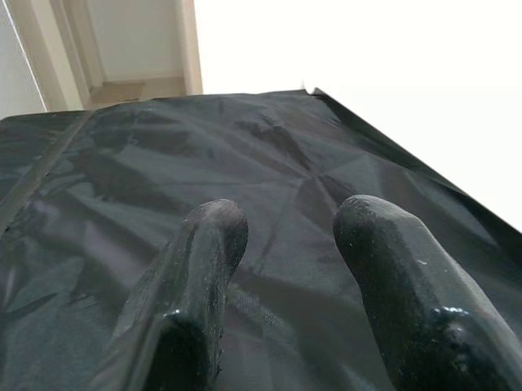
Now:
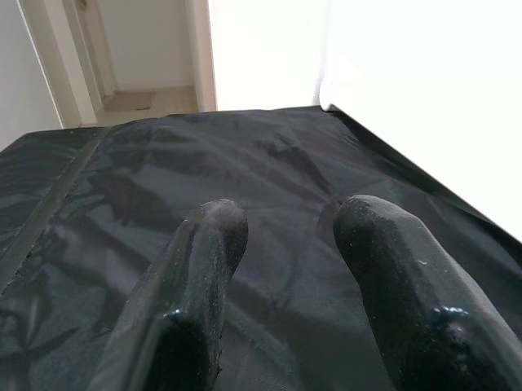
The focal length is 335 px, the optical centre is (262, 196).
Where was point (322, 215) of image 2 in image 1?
[301, 189]
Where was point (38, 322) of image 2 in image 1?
[16, 289]
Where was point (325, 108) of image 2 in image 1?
[309, 92]
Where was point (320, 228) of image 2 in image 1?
[299, 201]
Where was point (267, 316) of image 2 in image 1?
[243, 281]
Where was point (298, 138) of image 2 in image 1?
[281, 119]
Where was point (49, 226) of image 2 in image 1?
[28, 202]
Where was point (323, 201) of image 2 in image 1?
[303, 177]
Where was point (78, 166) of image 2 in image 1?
[60, 147]
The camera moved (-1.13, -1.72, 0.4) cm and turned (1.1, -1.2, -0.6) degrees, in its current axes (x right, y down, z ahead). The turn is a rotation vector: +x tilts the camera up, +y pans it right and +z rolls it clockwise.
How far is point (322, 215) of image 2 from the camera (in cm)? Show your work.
In image 1: (301, 189)
Lens distortion: small
Corrected for the turn = (301, 189) rotated by (-1.1, 1.2, 0.6) degrees = (308, 196)
Shift in y = 196 - 215 = -19 px
Pixels from centre = 196 - 196 = 0 px
Depth = (focal length × move down - pixels from centre × move ahead) / shift = (335 × (-1.72) - 0 × 0.4) / (-19) = (-576.2 - 0) / (-19) = -576.2 / (-19) = 30.3 cm
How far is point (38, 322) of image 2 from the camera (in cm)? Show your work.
In image 1: (16, 289)
Lens distortion: small
Corrected for the turn = (16, 289) rotated by (-1.1, 1.2, 0.6) degrees = (24, 292)
Shift in y = 292 - 322 = -30 px
Pixels from centre = 292 - 196 = 96 px
Depth = (focal length × move down - pixels from centre × move ahead) / shift = (335 × (-1.72) - 96 × 0.4) / (-30) = (-576.2 - 38.4) / (-30) = -614.6 / (-30) = 20.5 cm
